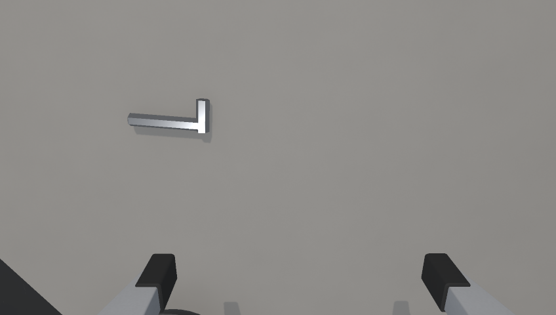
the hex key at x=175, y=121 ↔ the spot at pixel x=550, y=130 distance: 8.3 inches
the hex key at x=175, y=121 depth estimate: 7.5 inches
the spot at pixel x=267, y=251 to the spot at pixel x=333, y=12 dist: 5.8 inches
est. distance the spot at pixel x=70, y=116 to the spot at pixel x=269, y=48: 4.6 inches
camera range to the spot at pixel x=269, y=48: 7.2 inches
